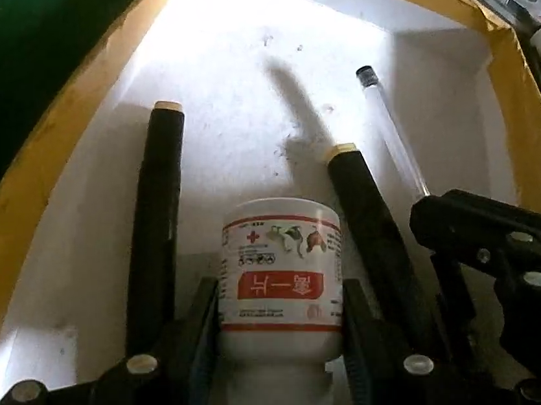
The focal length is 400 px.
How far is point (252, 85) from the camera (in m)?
0.175
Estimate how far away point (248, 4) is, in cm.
19.9
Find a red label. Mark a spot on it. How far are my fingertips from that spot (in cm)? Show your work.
Where the fingertips would meet: pixel (279, 289), depth ~ 13.1 cm
Red label: pixel (275, 283), depth ~ 9.7 cm
Ahead = object depth - fingertip depth = 9.7 - 13.1 = -3.4 cm
Right of the fingertips ~ -0.1 cm
Down from the fingertips ~ -1.0 cm
Distance = sqrt(ahead**2 + right**2 + down**2) = sqrt((-3.4)**2 + (-0.1)**2 + (-1.0)**2) = 3.5 cm
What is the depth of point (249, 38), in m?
0.188
